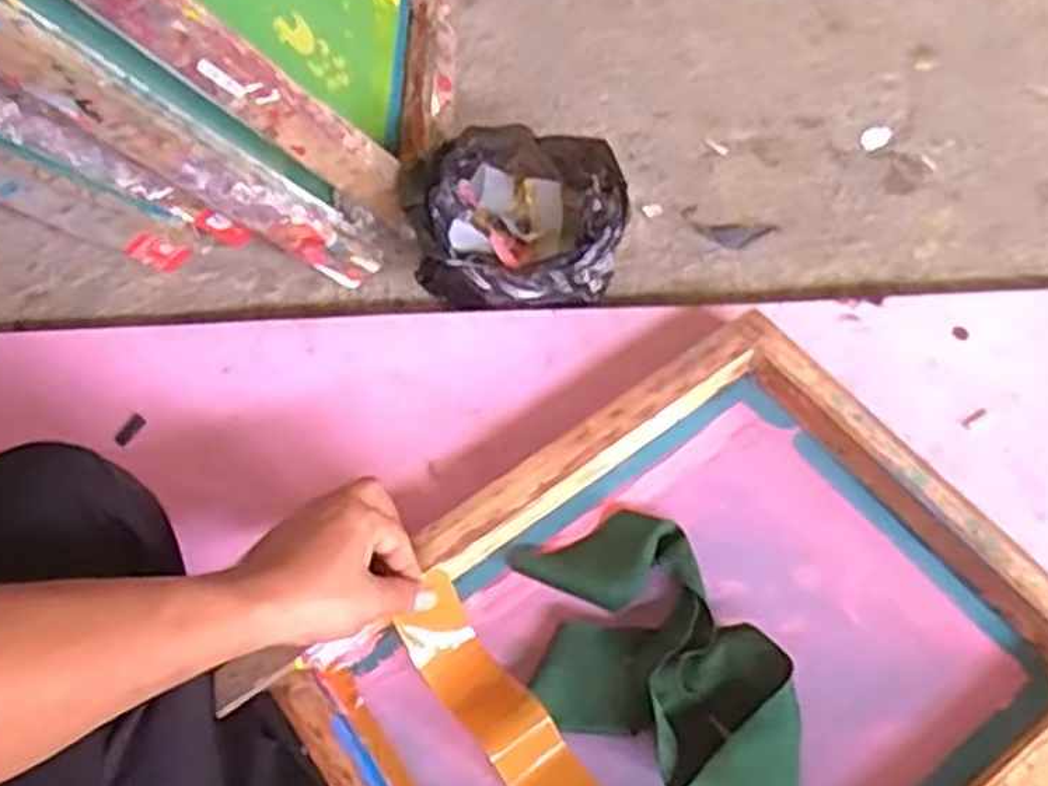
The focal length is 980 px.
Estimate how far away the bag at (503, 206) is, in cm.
82.2
